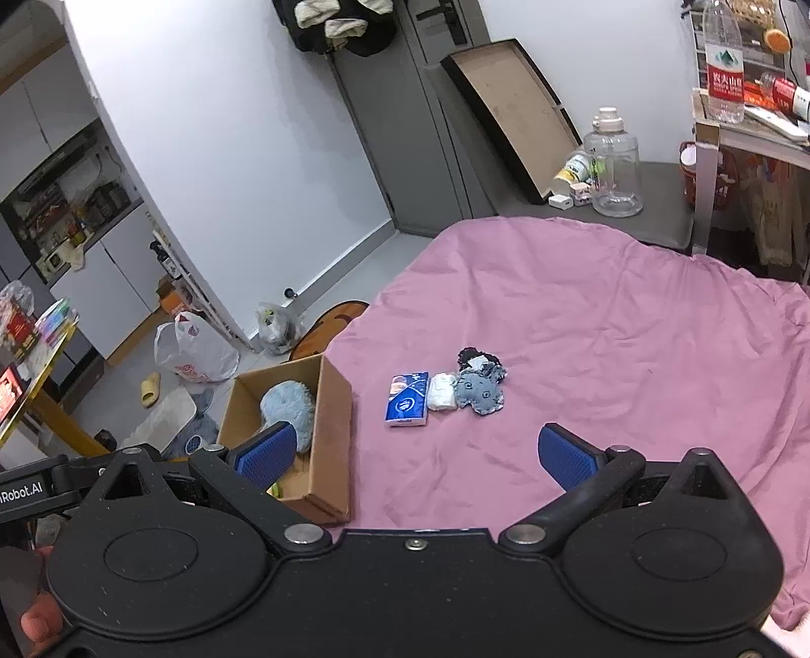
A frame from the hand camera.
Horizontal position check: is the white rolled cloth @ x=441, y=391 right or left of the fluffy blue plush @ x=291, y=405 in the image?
right
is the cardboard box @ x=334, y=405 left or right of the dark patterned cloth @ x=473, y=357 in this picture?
left
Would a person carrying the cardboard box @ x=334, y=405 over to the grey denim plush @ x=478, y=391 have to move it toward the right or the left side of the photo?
right
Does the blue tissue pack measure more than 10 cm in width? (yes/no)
no
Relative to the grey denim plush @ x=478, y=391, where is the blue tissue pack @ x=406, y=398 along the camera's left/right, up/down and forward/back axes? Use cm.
left by 8.8, down by 1.3, forward by 3.3
